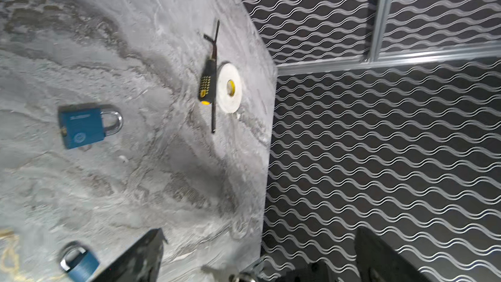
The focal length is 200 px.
Do you agree or disagree: the gripper isn't to the left of the blue padlock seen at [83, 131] in the wrist camera image.
A) disagree
B) agree
B
Nudging the blue padlock sideways with fingers on its right side in the camera's view: toward the gripper or away from the gripper?
A) toward the gripper
B) away from the gripper
B
